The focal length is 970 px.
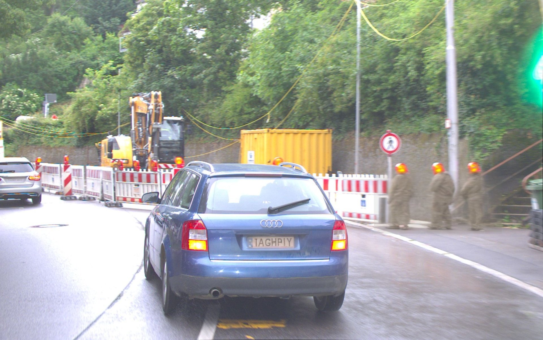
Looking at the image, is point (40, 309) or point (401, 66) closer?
point (40, 309)

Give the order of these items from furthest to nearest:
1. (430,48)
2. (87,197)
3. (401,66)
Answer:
1. (87,197)
2. (401,66)
3. (430,48)

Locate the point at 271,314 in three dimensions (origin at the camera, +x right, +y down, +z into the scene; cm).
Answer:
(1, 139, 919)

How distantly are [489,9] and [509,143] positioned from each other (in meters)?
4.40

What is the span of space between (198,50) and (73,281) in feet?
120

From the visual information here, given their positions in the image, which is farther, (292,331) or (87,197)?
(87,197)

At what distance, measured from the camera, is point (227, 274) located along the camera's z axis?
796cm

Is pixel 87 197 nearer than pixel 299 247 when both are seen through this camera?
No

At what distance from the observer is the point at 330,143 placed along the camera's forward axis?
3014 centimetres

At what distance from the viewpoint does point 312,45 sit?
31670 millimetres

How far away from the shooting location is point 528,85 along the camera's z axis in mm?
21731

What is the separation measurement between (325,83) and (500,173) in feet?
34.9

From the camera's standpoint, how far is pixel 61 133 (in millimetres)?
60499

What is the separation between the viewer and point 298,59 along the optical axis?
3364cm

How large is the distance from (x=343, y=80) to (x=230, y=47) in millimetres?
13241

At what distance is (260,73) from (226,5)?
547 cm

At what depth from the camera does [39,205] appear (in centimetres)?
2869

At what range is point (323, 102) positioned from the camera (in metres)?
32.0

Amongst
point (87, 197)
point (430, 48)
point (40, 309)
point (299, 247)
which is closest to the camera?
point (299, 247)

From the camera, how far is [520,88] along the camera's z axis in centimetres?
2178

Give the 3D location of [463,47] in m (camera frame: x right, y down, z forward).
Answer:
(4.30, -2.63, 21.51)

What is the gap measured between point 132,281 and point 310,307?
158 inches

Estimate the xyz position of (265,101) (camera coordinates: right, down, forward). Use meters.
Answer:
(-0.15, -2.68, 40.17)
